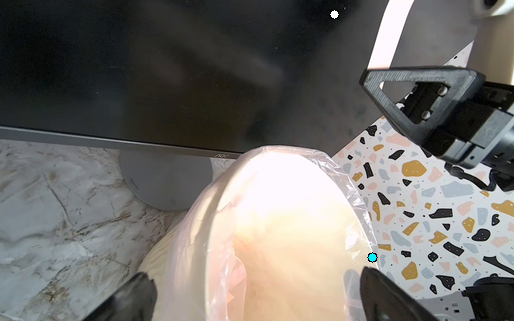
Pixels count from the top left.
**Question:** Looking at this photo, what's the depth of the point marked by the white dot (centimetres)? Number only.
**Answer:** 20.6

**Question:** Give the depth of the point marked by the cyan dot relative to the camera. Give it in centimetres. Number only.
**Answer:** 29.0

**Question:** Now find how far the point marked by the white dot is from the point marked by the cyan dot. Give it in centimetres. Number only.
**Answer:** 28.3

